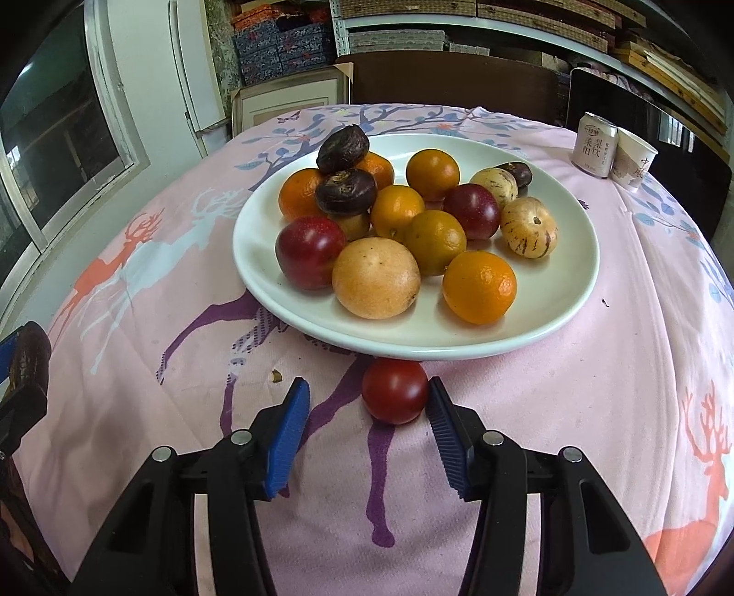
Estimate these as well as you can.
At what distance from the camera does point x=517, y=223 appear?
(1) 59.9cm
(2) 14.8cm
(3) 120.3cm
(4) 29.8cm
2
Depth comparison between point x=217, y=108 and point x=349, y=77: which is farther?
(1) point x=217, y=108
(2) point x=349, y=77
1
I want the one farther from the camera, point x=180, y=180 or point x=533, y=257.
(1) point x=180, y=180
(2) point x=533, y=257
1
